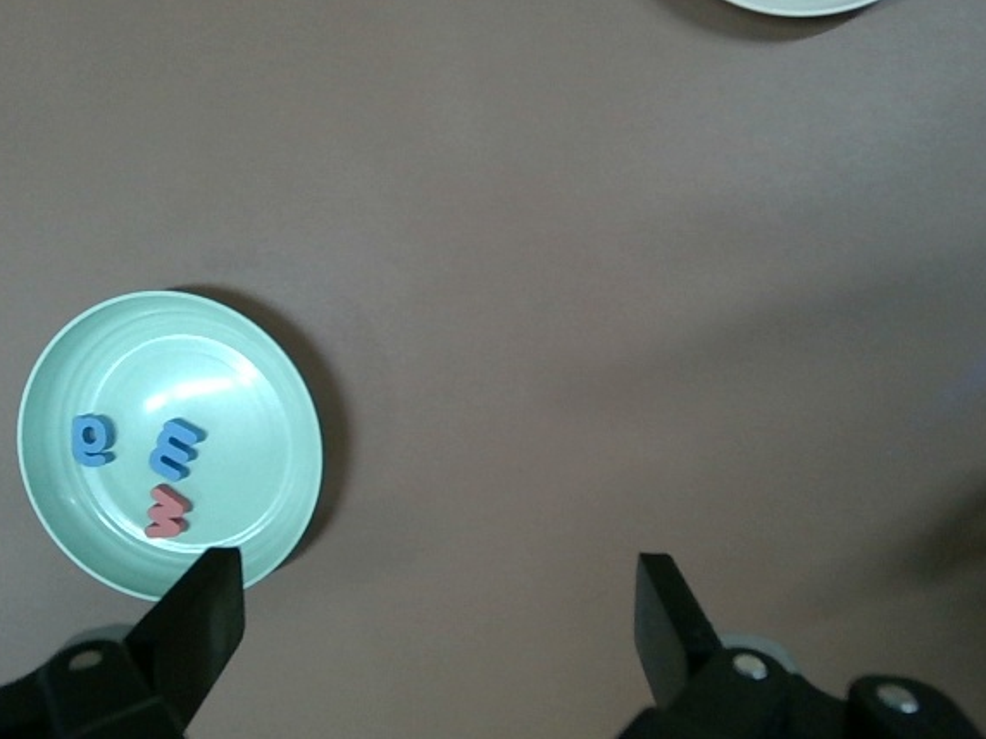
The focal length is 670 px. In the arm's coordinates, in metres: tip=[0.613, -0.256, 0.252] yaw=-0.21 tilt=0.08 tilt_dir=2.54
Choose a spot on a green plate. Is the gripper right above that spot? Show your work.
Green plate: pixel (150, 359)
Where the gripper would land: (498, 408)
Offset right in the picture ~ -0.224 m
Offset up in the picture ~ 0.034 m
Picture right, in the arm's axes = (cos(yaw), sin(yaw)) = (cos(-0.21), sin(-0.21)) = (0.978, -0.208)
Picture up, in the arm's axes = (-sin(yaw), cos(yaw)) = (0.208, 0.978)
Move = offset right * picture right + offset up * picture up = -0.224 * (0.978, -0.208) + 0.034 * (0.208, 0.978) = (-0.212, 0.080) m
Target = tip + move = (0.613, -0.256) + (-0.212, 0.080) = (0.401, -0.176) m
Distance to move = sqrt((-0.212)**2 + 0.080**2) = 0.227 m
Lined up (within 0.02 m)? 0.227 >= 0.02, so no
